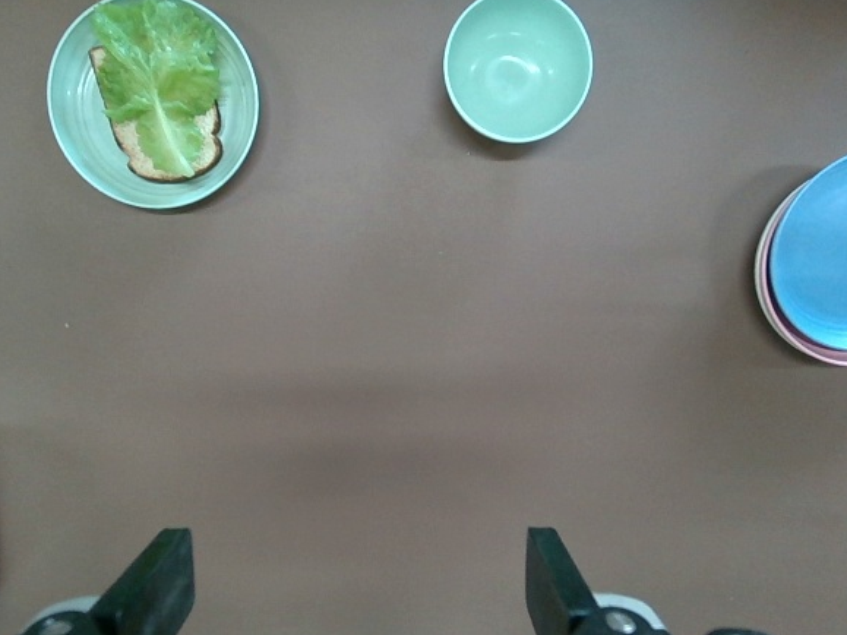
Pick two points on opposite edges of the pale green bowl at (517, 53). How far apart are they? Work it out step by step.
Physical size: about 13.5 cm
Edge pixels: (443, 65), (591, 65)
Size in pixels = 591 - 443 = 148 px
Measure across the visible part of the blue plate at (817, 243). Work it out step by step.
Physical size: about 15.7 cm
Edge pixels: (814, 179), (814, 338)
Size in pixels = 338 - 179 = 159 px
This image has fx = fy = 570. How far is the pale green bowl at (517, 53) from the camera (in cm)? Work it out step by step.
Distance from the camera = focal length * physical size / size in pixels = 570 * 13.5 / 148 = 52.0 cm
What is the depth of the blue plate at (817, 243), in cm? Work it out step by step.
Distance from the camera = focal length * physical size / size in pixels = 570 * 15.7 / 159 = 56.3 cm
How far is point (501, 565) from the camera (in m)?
0.615
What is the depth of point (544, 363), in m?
0.589
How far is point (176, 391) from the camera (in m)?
0.590
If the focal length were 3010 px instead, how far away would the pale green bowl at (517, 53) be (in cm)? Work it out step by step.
Distance from the camera = focal length * physical size / size in pixels = 3010 * 13.5 / 148 = 274.6 cm
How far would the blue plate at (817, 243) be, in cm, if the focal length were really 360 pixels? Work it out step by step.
Distance from the camera = focal length * physical size / size in pixels = 360 * 15.7 / 159 = 35.5 cm
